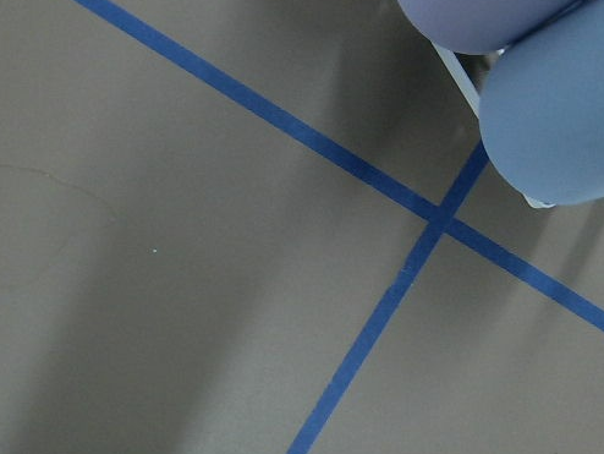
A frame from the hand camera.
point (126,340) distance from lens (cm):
31
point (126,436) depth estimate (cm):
31
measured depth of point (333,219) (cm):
31
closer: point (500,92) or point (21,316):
point (500,92)
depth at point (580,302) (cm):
31
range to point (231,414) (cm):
31
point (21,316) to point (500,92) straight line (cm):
27
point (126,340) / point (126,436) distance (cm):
5
